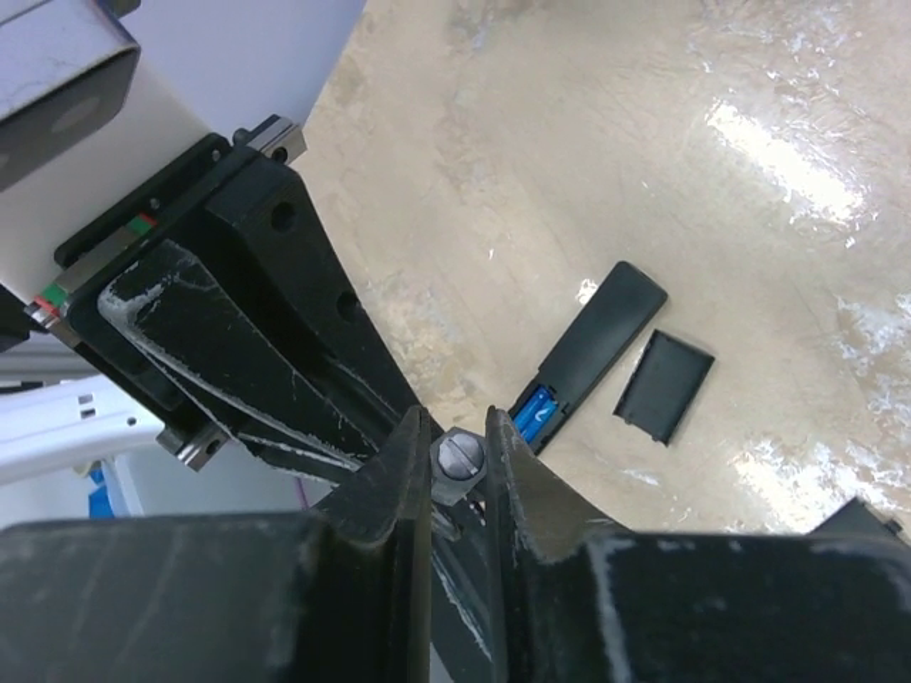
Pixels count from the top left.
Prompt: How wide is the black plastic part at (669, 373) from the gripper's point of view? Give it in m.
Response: 0.037 m

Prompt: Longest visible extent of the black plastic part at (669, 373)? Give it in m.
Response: 0.059 m

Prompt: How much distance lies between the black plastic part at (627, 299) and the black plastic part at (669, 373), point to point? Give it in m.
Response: 0.052 m

